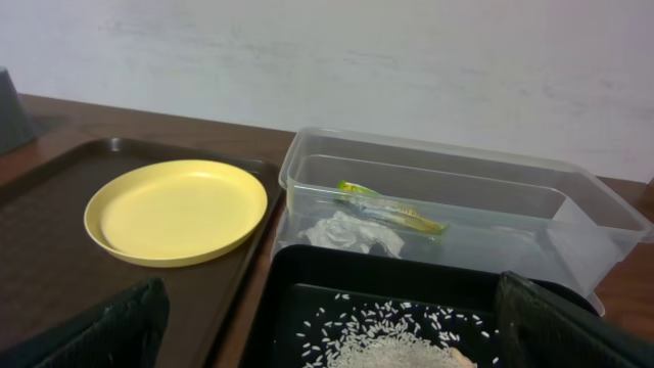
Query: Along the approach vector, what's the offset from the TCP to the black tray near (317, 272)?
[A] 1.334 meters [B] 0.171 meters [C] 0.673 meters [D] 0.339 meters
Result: B
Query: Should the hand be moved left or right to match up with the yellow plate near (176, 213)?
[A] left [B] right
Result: A
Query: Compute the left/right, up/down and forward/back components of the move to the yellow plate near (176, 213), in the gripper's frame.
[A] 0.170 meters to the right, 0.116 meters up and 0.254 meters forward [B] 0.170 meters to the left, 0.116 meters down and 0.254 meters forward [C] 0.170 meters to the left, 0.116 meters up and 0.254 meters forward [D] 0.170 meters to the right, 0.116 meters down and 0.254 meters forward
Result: B
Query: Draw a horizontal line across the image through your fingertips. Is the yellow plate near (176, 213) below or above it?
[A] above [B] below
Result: A
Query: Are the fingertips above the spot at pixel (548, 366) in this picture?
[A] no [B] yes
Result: B
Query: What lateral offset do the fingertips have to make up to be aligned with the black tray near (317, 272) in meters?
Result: 0.007 meters to the left
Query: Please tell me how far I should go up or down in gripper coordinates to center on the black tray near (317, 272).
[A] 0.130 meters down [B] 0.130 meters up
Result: A
